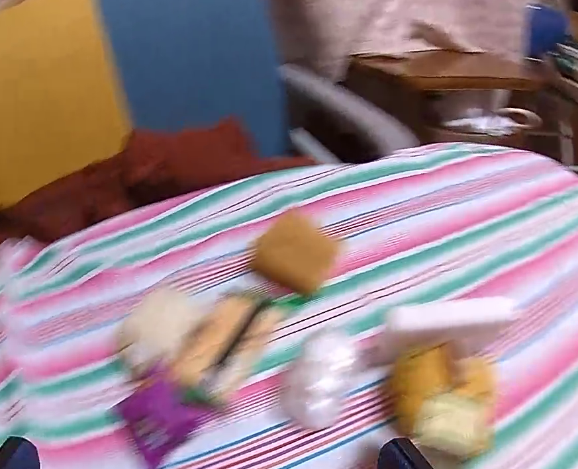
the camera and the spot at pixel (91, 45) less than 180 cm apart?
Yes.
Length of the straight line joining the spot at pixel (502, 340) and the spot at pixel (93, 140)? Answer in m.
About 0.866 m.
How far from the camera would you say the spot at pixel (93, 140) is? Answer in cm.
About 83.4 cm.
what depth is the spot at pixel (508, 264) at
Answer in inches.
About 14.3 in.
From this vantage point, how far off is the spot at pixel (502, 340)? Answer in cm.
About 29.2 cm.
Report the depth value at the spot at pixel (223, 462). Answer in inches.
About 8.8 in.
